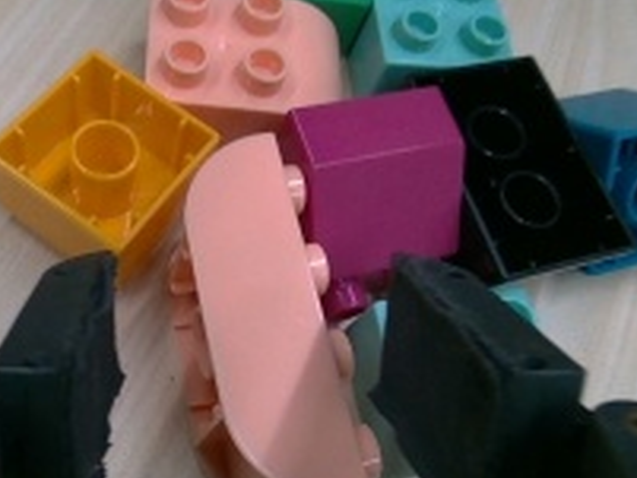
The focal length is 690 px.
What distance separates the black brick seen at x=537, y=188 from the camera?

15.0 centimetres

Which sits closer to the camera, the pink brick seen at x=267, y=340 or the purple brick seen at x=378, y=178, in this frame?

the pink brick

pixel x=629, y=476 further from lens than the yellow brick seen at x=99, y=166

nope

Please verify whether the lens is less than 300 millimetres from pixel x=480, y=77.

yep

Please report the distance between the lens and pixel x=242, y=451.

10.1 centimetres

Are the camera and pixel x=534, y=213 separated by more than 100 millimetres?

yep

